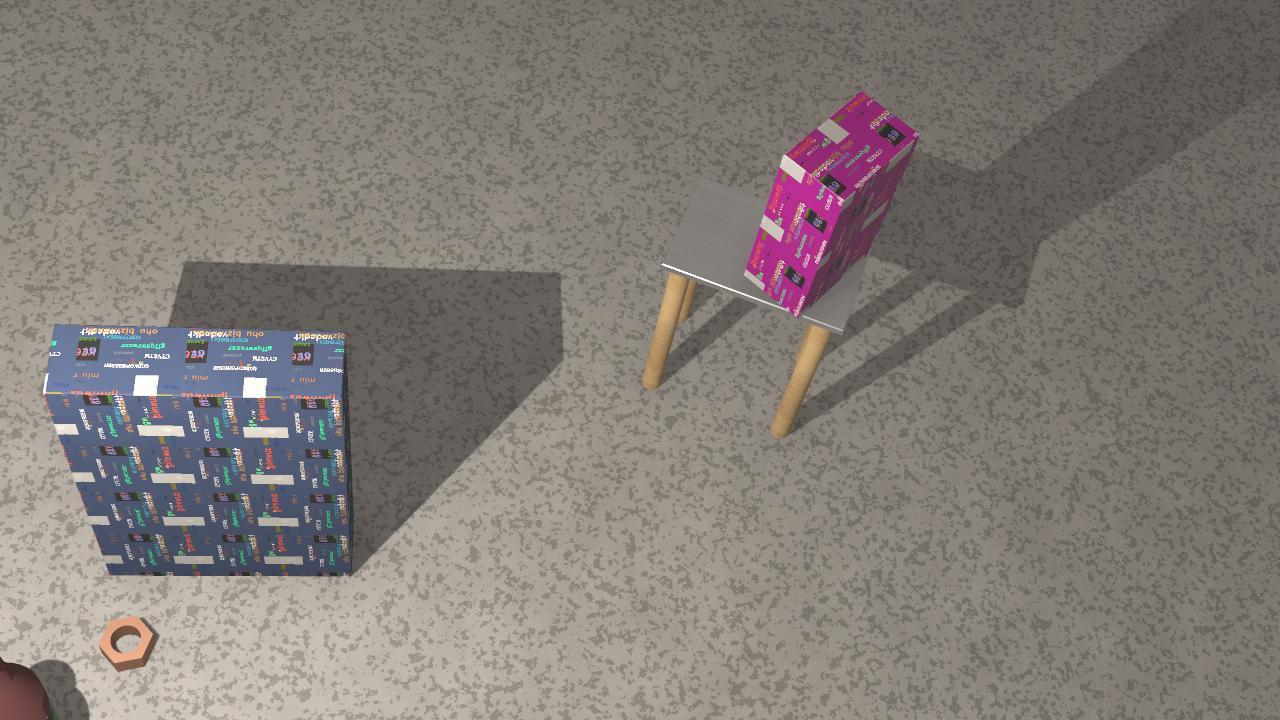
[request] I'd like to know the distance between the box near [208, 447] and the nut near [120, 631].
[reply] 0.25 metres.
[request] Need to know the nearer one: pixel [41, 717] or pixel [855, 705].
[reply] Pixel [41, 717].
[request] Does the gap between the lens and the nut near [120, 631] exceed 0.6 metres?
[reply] Yes.
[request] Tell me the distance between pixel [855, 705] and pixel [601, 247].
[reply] 0.54 metres.
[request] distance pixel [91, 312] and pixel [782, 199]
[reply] 0.69 metres.
